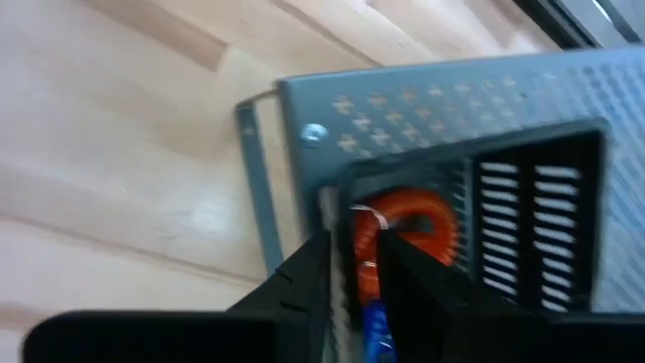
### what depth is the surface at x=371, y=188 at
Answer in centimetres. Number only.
14.9

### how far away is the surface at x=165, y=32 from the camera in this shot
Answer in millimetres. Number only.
218

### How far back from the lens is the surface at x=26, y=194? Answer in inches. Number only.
7.9

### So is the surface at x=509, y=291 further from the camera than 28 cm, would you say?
nope

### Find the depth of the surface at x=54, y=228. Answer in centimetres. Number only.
20.9

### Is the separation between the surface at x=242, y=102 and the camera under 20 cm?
nope

